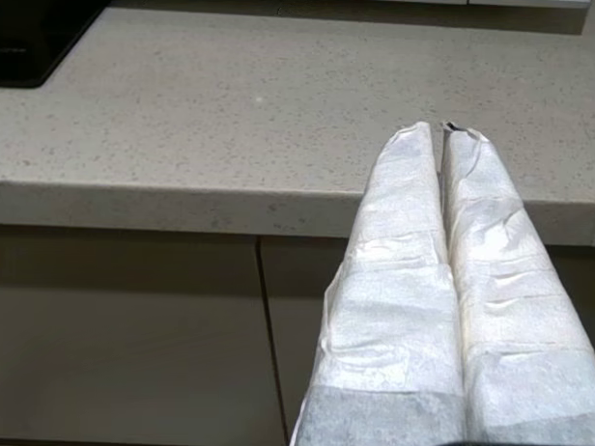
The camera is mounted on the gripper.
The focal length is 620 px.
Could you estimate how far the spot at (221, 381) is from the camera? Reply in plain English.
Close to 56.0 cm.
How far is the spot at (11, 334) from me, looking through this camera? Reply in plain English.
It's roughly 53.6 cm from the lens.
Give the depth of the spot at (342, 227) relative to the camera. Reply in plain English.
Maybe 39.3 cm.
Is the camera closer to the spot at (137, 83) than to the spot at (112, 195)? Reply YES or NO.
NO.
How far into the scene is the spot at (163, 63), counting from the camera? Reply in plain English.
It's 49.1 cm away.
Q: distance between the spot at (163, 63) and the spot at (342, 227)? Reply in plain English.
It comes to 20.8 cm.
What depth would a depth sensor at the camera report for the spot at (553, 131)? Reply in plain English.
That's 40.6 cm.
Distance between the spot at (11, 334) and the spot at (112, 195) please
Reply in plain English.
I get 20.8 cm.
